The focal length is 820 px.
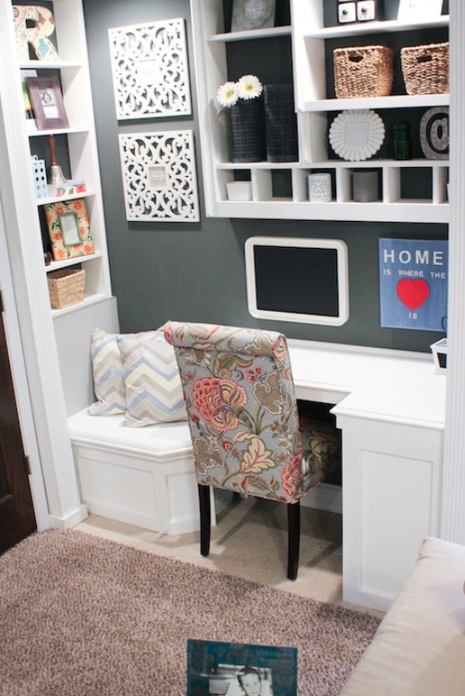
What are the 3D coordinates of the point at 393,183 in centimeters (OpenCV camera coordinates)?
(61, -62, 312)

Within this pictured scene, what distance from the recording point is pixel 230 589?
10.3 ft

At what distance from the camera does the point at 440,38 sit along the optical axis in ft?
9.88

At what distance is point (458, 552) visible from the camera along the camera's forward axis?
1.94m

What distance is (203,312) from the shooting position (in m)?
3.91

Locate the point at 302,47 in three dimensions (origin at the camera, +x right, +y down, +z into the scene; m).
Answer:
(0.26, -1.13, 3.09)

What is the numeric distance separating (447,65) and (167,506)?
207 cm

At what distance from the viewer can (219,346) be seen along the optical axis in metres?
2.85

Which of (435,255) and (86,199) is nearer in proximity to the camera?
(435,255)

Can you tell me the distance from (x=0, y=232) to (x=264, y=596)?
1.80 m

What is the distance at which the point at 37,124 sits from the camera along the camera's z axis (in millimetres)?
3587

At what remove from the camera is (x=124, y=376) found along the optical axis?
12.5ft

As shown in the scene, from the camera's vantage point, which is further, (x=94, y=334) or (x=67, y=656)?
(x=94, y=334)

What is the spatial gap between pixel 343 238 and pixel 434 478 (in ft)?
3.79

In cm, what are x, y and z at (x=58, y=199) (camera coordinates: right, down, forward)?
(-78, -66, 365)

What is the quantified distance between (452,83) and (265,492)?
5.21 ft

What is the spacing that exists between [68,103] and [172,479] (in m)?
1.82

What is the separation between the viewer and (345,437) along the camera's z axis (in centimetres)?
286

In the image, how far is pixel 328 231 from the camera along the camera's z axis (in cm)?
346

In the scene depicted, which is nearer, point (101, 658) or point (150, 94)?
point (101, 658)

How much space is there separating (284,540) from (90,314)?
1.42m
